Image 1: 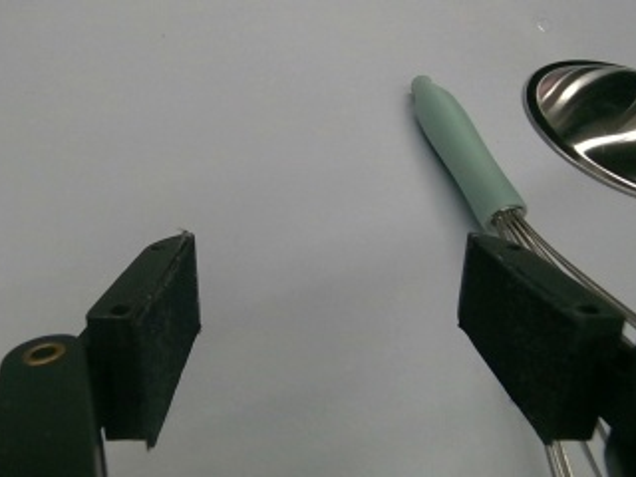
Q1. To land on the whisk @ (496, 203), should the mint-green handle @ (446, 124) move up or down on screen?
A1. down

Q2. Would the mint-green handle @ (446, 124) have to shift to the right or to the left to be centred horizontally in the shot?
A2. left

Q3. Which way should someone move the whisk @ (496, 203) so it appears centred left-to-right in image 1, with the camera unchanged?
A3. left

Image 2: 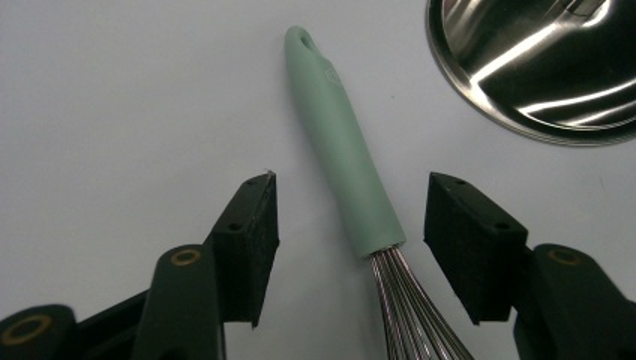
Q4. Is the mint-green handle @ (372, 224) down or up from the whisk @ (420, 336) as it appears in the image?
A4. up

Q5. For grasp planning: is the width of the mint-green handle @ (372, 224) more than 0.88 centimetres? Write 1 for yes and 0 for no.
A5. 1

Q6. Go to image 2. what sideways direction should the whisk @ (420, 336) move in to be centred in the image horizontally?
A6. left

